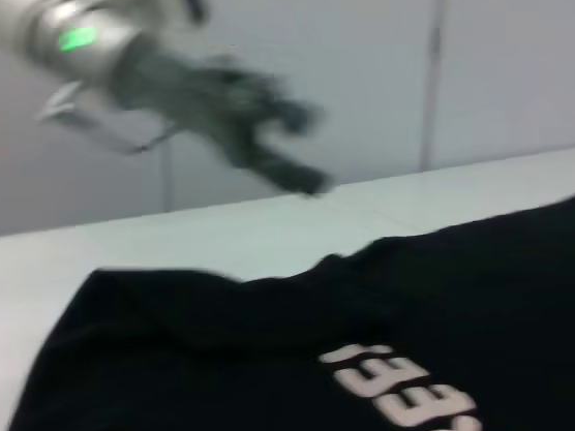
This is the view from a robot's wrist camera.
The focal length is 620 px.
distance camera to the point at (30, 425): 0.371 metres
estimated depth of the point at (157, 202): 0.934 metres
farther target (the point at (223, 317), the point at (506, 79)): The point at (506, 79)
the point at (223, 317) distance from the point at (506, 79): 0.739 metres
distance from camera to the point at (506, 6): 0.980 metres
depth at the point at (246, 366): 0.429 metres
